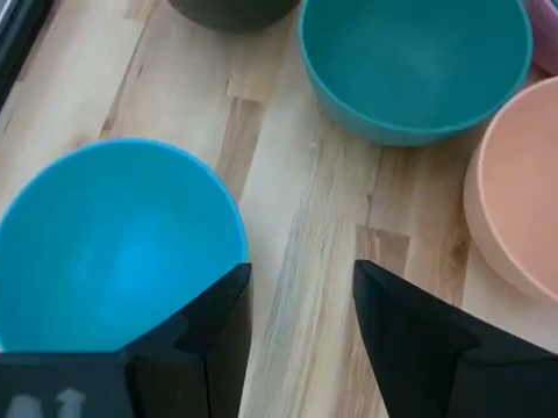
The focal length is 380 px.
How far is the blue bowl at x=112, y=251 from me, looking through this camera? 10.6 inches
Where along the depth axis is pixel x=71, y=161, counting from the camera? 8.9 inches
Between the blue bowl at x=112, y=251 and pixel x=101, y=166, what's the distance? 2.7 inches
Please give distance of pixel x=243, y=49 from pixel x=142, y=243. 7.4 inches
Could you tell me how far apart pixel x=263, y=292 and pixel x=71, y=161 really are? 6.1 inches
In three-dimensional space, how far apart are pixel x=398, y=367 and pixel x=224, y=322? 1.5 inches
